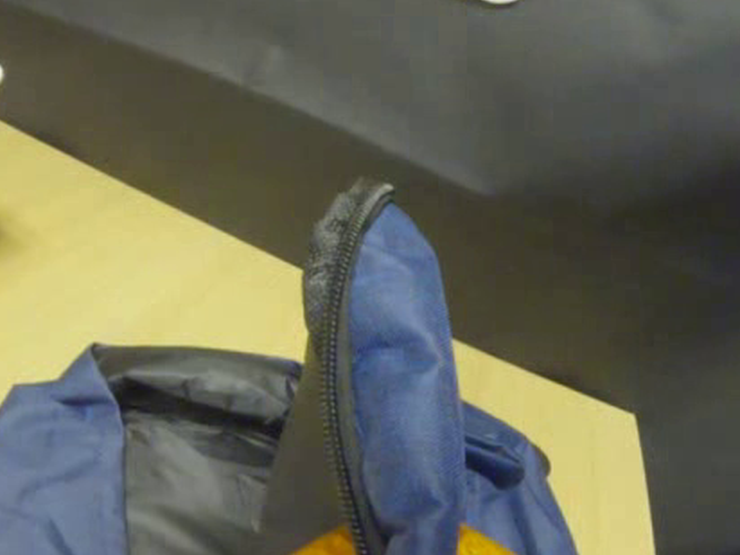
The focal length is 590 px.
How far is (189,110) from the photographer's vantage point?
1.980 ft

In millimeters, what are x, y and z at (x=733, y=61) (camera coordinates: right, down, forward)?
(297, -211, 395)

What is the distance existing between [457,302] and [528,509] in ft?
0.956

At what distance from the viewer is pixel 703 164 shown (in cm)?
44.0

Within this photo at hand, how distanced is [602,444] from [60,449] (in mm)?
497

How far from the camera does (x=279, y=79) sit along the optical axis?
55.4 cm

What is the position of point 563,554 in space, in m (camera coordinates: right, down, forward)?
(0.121, 0.196, 0.320)

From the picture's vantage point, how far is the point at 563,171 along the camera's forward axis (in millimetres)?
492

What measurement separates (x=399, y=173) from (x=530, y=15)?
0.676 feet

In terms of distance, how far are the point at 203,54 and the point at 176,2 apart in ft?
0.270

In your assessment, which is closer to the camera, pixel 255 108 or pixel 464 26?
pixel 464 26

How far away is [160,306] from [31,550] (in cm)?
30.6

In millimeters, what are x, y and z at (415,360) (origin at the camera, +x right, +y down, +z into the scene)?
(11, 22, 140)

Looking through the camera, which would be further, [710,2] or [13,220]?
[13,220]

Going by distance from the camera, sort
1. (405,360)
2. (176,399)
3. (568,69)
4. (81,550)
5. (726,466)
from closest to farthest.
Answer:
(405,360) < (81,550) < (176,399) < (568,69) < (726,466)

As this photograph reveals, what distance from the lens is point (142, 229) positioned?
61.6 centimetres

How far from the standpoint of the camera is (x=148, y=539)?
0.288 meters

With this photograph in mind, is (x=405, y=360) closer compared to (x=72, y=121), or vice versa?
(x=405, y=360)

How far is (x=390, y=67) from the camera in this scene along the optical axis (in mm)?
515

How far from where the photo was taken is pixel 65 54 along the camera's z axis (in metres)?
0.626

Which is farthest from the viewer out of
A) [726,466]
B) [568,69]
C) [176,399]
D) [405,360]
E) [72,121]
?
[72,121]

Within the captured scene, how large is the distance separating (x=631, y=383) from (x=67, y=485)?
536mm

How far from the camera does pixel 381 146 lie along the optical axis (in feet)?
1.784
